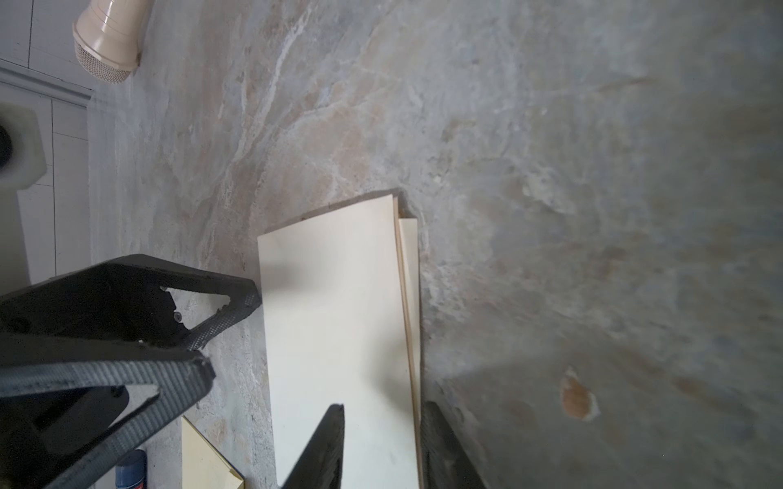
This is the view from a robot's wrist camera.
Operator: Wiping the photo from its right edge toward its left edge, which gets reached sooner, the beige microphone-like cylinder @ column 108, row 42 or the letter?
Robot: The letter.
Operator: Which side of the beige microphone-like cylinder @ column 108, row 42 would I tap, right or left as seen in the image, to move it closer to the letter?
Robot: Left.
